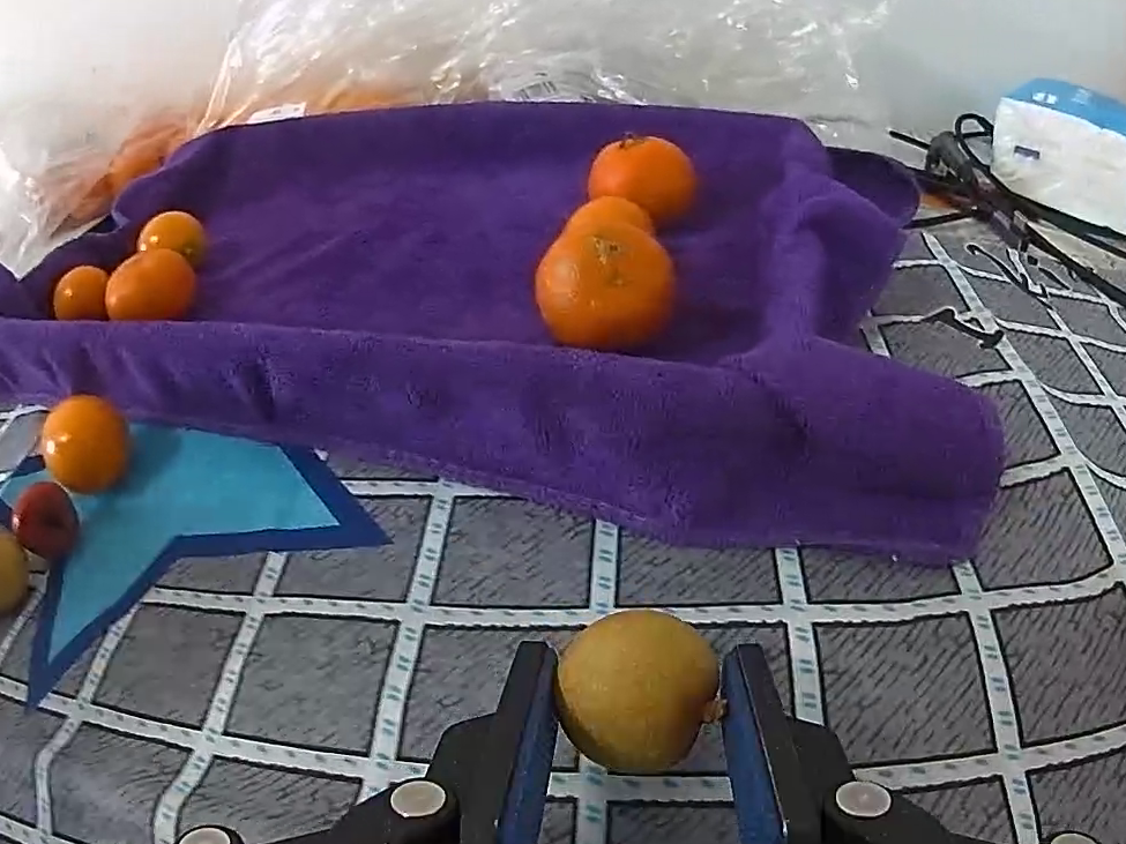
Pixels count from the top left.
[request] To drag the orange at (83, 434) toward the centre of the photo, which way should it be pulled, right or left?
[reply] right
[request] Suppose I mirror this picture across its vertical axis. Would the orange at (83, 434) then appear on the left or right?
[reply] right
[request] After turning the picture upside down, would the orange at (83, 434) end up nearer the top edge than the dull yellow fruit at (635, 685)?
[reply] no
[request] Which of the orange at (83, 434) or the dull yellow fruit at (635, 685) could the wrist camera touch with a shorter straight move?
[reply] the dull yellow fruit
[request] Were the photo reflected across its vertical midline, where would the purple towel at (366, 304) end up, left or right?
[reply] right
